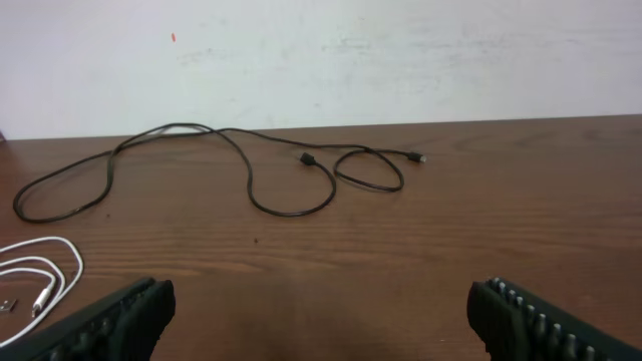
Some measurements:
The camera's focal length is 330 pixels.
L/R offset to the black plug at (415, 156):
0.140 m to the right.
the black plug at (415, 156) depth from viewpoint:
0.496 m.
